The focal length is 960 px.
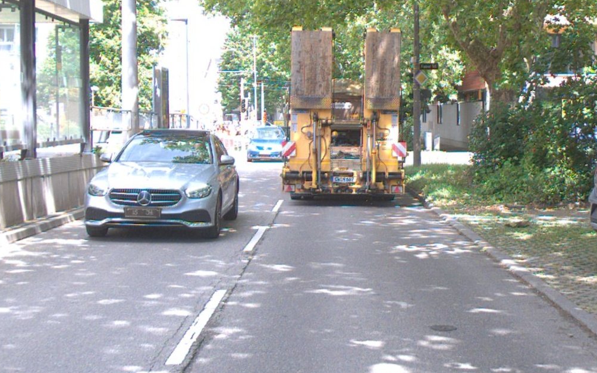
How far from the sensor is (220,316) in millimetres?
8287

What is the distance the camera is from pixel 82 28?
1839 centimetres

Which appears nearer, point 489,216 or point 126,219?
point 126,219

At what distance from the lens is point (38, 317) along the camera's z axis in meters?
8.18

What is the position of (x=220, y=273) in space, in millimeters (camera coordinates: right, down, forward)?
(-857, 920, 10823)

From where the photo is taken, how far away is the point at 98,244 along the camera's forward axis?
528 inches

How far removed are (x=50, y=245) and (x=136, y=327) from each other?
582 cm

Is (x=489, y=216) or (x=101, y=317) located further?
(x=489, y=216)

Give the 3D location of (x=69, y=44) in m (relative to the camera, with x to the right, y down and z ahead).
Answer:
(-4.12, -2.44, 17.50)

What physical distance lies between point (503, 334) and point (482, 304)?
129 cm

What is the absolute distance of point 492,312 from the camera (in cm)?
842

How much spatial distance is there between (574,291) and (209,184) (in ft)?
20.2

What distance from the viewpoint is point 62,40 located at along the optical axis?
16940mm

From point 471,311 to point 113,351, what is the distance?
3192 mm

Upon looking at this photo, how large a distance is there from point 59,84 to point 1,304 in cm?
859

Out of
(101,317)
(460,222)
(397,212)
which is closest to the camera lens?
(101,317)

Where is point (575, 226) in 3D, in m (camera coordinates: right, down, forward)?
(4.37, 0.61, 14.97)

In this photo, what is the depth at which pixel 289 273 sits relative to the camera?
35.6 ft

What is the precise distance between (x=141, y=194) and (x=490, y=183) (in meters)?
8.66

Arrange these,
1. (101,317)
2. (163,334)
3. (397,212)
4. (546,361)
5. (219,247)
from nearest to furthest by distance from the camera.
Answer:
(546,361)
(163,334)
(101,317)
(219,247)
(397,212)

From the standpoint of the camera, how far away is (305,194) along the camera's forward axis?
19.5m

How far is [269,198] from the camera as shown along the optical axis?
22.7 m

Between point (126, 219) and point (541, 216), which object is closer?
point (126, 219)
